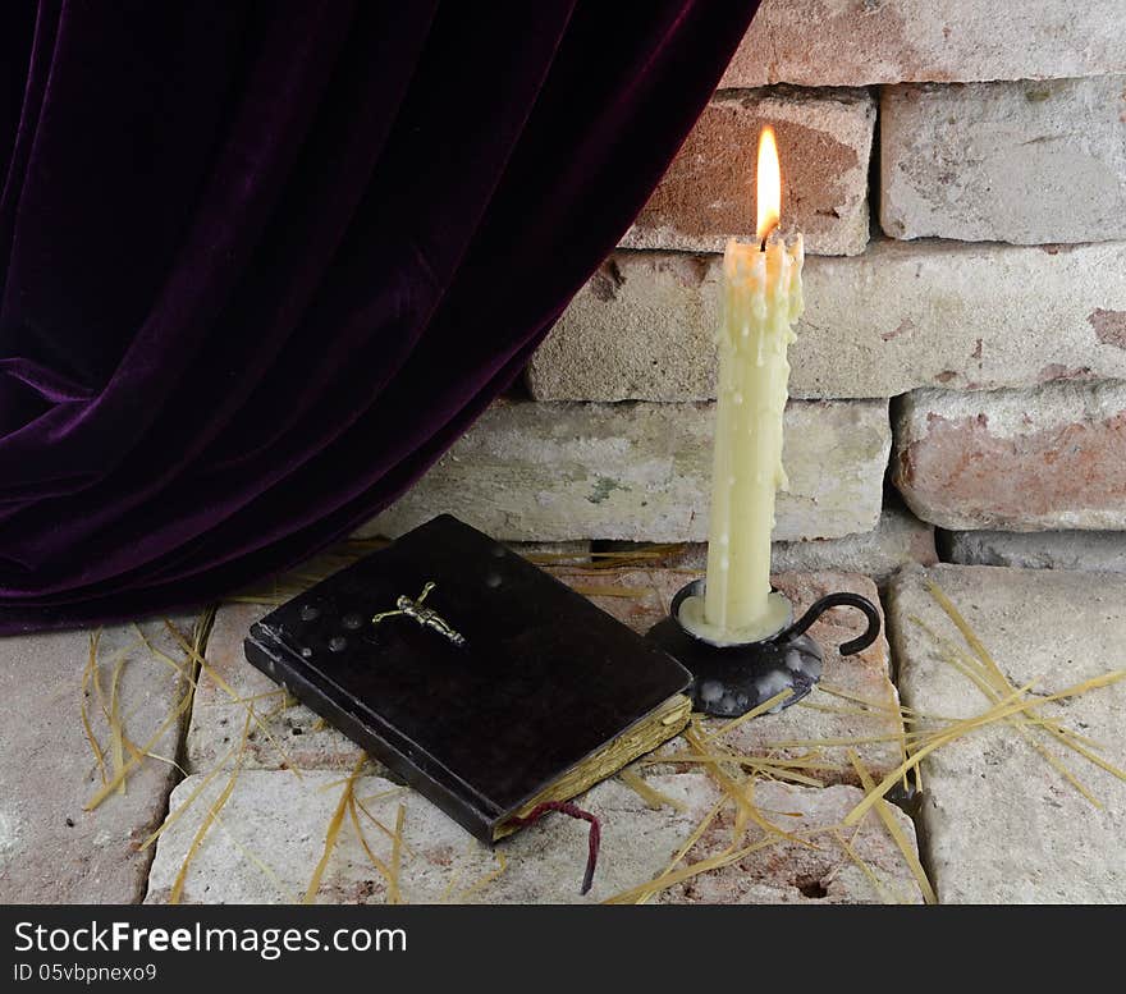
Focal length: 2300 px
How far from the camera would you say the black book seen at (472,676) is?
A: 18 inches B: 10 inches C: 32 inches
C: 32 inches
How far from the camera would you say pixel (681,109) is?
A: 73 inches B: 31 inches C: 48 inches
B: 31 inches
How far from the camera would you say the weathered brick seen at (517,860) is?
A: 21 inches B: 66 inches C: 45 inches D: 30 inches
D: 30 inches
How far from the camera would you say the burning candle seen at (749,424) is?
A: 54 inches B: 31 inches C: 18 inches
B: 31 inches
